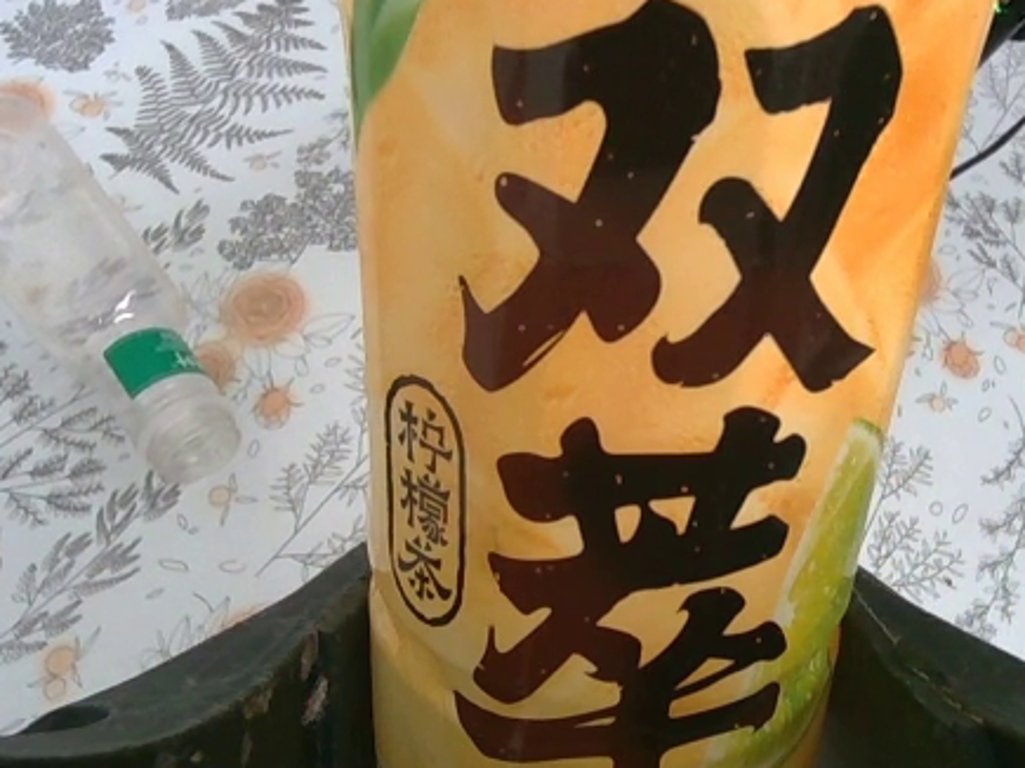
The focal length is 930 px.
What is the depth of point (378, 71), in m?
0.075
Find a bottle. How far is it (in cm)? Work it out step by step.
Pixel: (50, 243)
Edge pixels: (31, 328), (141, 243)
Size in pixels = √((141 − 31)² + (328 − 243)²) = 139 px
Actual size ≈ 5.9 cm
Distance from the camera = focal length × actual size ÷ size in pixels = 930 × 5.9 ÷ 139 = 39.5 cm
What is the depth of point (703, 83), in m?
0.066
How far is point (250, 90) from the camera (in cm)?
50.9
